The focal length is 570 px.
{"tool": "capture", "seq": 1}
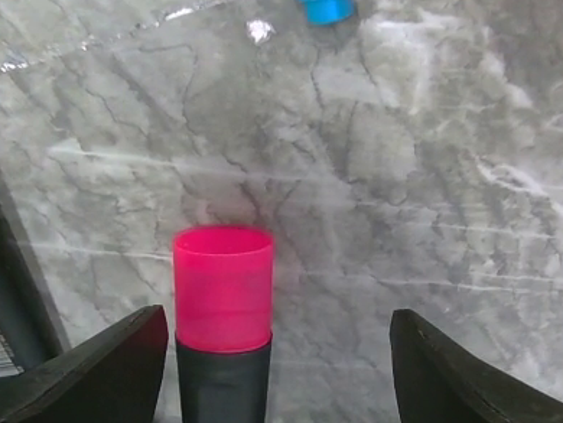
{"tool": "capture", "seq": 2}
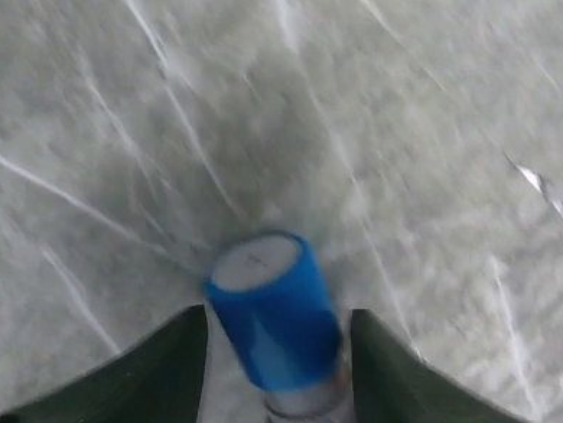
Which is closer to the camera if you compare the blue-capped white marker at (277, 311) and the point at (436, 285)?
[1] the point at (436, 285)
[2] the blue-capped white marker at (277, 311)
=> 2
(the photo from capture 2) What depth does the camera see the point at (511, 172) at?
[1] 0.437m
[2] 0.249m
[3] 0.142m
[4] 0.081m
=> 3
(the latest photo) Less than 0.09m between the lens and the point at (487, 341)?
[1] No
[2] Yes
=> 1
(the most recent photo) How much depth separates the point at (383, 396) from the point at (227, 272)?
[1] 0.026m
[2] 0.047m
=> 2
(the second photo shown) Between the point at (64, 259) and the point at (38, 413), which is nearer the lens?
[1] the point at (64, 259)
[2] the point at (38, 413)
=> 2
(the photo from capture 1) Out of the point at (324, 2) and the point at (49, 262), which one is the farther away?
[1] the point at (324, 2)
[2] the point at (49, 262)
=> 2
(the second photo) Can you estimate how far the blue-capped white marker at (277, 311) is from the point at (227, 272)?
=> 0.016m
